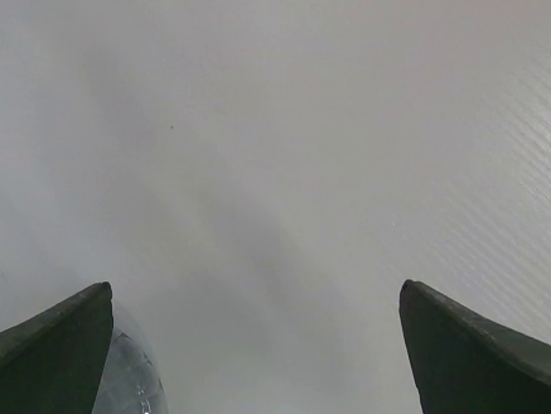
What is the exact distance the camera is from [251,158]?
0.263m

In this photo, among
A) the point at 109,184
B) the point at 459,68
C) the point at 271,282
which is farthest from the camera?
the point at 109,184

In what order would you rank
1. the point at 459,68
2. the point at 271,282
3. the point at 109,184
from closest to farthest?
the point at 459,68
the point at 271,282
the point at 109,184

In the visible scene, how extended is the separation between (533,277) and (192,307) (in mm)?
173

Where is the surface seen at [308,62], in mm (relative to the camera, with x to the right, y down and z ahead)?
(17, -73, 256)

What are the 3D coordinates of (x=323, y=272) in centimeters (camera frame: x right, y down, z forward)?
(2.5, 3.4, 25.3)

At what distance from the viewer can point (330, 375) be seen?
252 millimetres

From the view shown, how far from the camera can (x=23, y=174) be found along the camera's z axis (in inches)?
11.73

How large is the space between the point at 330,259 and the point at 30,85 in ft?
0.682

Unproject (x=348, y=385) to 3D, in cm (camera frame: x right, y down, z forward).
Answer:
(3.8, 9.2, 25.0)

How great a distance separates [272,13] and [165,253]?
0.140 metres

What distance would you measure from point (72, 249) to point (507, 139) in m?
0.242

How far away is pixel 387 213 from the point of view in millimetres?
246

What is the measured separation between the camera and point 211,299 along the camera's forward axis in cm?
26.8

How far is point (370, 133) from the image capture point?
249mm

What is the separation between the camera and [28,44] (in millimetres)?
297

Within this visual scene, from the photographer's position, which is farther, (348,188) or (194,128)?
(194,128)

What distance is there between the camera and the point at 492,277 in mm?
234

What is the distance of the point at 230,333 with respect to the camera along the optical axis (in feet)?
0.870

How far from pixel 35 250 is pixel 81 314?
0.199 meters

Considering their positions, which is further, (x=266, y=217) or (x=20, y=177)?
(x=20, y=177)

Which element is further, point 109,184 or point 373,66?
point 109,184

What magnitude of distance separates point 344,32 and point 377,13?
0.018m
